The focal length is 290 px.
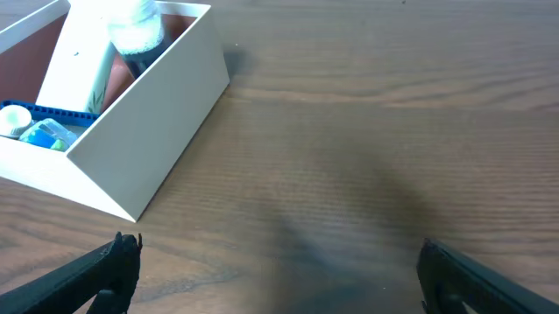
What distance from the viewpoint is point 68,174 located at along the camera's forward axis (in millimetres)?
187

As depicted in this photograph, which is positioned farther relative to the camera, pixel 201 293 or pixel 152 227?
pixel 152 227

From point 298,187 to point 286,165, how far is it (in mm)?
26

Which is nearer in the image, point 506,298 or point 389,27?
point 506,298

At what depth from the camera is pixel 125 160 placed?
0.205 m

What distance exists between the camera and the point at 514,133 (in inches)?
10.26

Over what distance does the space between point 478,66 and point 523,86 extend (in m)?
0.048

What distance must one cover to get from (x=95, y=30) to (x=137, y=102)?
12.0 centimetres

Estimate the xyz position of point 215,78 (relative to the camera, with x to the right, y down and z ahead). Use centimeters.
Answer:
(-6.9, -8.5, 30.6)

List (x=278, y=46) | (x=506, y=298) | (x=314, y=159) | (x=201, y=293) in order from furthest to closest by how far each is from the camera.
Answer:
1. (x=278, y=46)
2. (x=314, y=159)
3. (x=201, y=293)
4. (x=506, y=298)

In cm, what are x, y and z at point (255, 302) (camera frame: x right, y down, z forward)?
(-1.6, 9.8, 19.1)

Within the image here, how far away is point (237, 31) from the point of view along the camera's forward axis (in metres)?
0.411

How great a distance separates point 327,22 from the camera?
40.9cm

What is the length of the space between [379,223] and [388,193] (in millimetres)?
28

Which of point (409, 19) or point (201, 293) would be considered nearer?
point (201, 293)

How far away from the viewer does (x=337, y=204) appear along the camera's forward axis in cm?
23.1

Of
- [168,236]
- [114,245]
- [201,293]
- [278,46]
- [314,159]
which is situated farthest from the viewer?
[278,46]

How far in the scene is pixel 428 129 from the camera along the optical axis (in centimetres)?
27.2

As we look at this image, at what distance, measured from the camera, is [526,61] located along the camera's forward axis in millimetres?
321

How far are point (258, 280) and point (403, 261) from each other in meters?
0.103

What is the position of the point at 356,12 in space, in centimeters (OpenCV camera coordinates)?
(11.4, -21.5, 42.0)

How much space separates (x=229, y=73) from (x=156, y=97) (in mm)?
145

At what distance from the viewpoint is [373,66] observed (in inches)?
13.27
